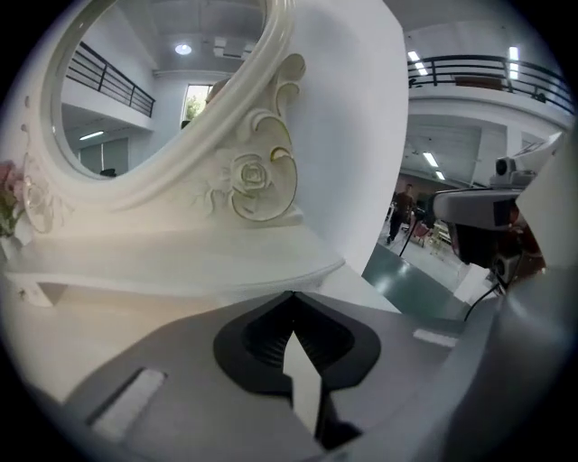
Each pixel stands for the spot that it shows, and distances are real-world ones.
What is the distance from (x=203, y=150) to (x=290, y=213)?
0.183m

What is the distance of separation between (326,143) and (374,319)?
0.350 m

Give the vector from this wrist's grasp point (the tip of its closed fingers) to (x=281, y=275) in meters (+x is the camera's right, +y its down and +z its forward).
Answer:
(-0.019, 0.001, 0.042)

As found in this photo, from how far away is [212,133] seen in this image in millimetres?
146

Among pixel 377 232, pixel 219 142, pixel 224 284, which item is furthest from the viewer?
pixel 377 232

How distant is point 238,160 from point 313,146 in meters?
0.190

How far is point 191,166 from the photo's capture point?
0.156 metres

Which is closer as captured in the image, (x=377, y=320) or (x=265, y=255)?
(x=377, y=320)

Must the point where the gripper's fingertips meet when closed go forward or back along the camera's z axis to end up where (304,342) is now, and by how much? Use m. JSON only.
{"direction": "back", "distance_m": 0.027}

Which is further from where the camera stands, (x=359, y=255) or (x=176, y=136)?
(x=359, y=255)

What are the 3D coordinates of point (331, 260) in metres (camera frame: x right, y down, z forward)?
(0.060, 0.047, 0.195)

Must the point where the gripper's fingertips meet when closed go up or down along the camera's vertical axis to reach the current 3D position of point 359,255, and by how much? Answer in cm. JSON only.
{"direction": "down", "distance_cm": 7.8}

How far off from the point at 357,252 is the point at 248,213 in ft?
1.731

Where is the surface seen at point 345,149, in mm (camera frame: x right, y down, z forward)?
(146, -214, 323)

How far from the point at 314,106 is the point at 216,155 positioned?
0.240 meters

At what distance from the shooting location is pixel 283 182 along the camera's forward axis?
234mm

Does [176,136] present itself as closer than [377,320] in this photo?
No

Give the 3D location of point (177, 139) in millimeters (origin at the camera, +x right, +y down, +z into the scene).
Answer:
(-150, -117, 129)

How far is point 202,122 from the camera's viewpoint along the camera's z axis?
0.133m

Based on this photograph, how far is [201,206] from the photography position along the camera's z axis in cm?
19.2

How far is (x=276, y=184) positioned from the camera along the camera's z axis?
9.11 inches

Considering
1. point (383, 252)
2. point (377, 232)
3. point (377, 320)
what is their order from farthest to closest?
point (383, 252) → point (377, 232) → point (377, 320)

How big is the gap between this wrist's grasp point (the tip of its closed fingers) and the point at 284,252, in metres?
0.092

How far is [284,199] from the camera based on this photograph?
0.806 feet

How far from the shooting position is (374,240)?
62.4 cm

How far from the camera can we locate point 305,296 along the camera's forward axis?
0.320 feet

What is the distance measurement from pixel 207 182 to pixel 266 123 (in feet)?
0.417
